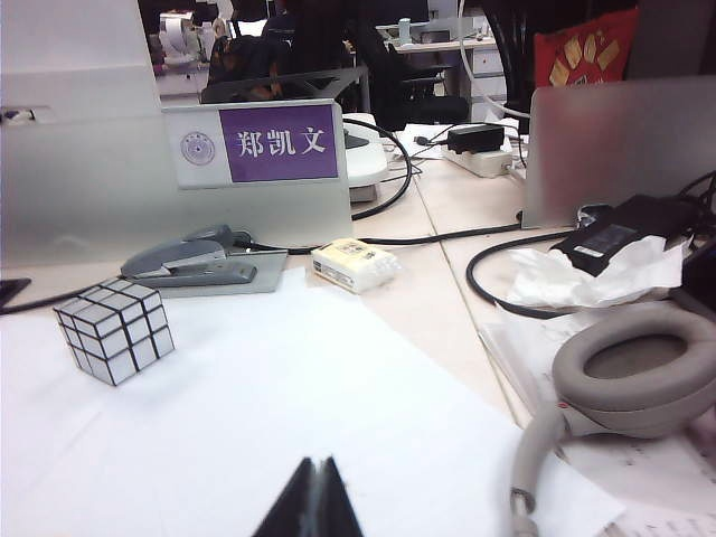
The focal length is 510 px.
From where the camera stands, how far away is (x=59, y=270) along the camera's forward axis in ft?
2.004

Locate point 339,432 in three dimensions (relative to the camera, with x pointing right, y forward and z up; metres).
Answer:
(-0.017, 0.338, -0.110)

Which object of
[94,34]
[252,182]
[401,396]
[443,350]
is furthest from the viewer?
[94,34]

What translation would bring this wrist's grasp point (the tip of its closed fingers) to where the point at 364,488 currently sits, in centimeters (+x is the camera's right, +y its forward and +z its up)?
(0.9, 20.1, -9.2)

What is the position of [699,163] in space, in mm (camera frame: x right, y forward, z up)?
(385, 586, 118)

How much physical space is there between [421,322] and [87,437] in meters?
0.268

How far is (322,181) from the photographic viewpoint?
581 mm

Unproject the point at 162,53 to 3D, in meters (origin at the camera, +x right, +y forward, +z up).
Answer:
(-1.443, 3.660, 1.529)

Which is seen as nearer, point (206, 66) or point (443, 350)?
point (443, 350)

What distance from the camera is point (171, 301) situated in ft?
1.706

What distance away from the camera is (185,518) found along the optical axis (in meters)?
0.288

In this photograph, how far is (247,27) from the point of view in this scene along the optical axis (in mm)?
3074

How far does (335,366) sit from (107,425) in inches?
6.56

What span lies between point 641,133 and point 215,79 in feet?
9.391

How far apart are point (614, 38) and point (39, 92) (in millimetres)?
724

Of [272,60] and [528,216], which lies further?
[272,60]

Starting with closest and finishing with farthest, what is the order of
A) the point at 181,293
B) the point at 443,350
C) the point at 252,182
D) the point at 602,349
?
1. the point at 602,349
2. the point at 443,350
3. the point at 181,293
4. the point at 252,182

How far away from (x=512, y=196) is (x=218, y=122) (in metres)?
0.414

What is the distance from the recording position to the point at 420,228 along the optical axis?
644 millimetres

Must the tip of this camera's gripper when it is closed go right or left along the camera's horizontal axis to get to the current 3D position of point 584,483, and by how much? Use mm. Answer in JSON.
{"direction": "right", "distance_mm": 133}

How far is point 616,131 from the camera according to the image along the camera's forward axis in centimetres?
57.2

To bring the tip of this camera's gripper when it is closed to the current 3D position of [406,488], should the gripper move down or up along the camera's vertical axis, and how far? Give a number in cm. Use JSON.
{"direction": "down", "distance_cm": 9.1}

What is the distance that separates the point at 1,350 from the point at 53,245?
0.193 meters

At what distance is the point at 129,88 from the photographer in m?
0.662

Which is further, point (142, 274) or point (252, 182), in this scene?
point (252, 182)

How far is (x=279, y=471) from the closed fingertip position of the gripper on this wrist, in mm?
238

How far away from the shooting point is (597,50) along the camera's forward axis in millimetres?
590
